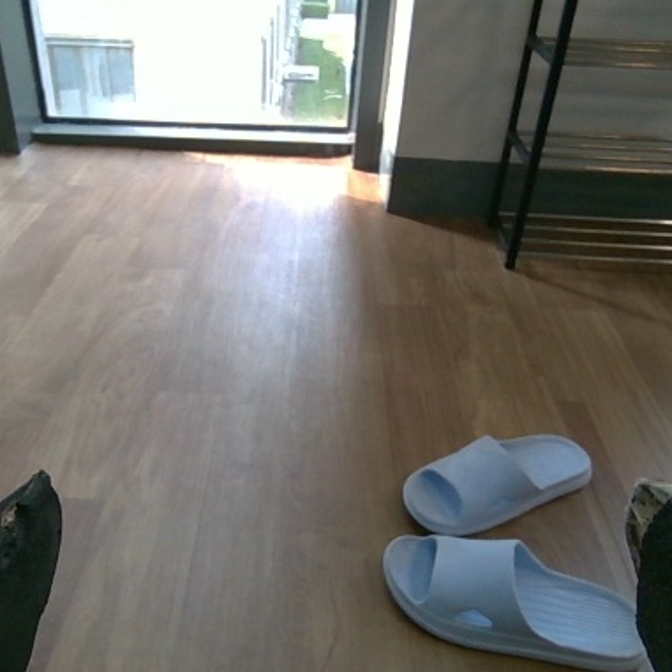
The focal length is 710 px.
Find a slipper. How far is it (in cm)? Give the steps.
Position in the image: (482, 593)
Endpoints: (505, 654), (525, 546)
Size in the image = √((525 − 505)² + (654 − 546)²) = 110 px
Actual size ≈ 10.3 cm
Depth = focal length × actual size ÷ size in the image = 710 × 10.3 ÷ 110 = 66.5 cm
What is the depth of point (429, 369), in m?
0.976
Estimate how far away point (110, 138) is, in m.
1.810
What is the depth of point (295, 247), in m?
1.308
